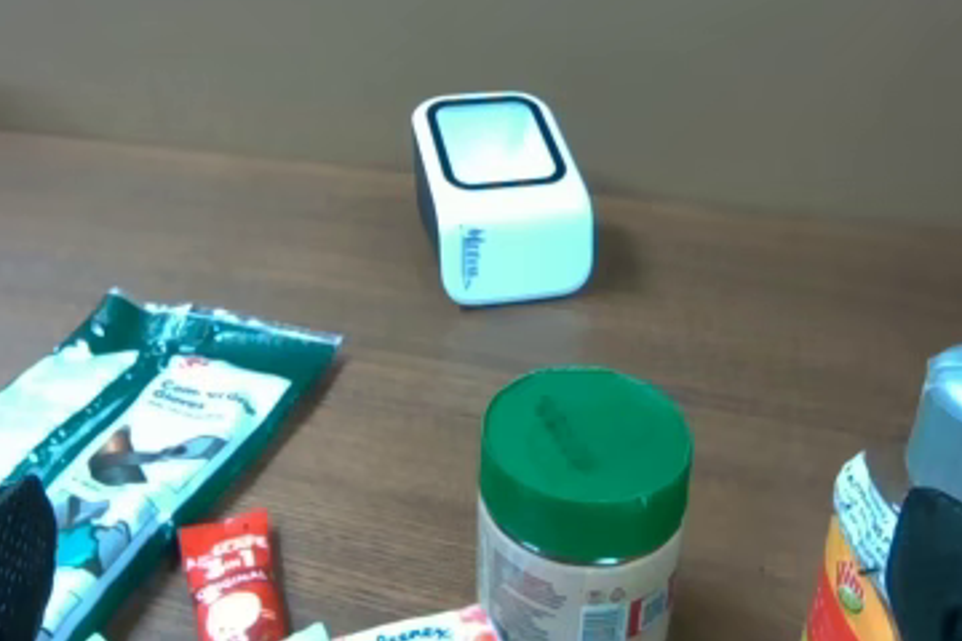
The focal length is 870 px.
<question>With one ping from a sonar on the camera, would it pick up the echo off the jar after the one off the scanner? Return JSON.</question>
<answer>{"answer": "no"}</answer>
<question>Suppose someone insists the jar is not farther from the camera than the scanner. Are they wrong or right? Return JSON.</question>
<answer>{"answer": "right"}</answer>
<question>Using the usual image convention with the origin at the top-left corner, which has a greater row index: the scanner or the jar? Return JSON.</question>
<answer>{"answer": "the jar"}</answer>
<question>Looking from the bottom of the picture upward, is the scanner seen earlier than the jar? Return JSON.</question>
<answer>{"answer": "no"}</answer>
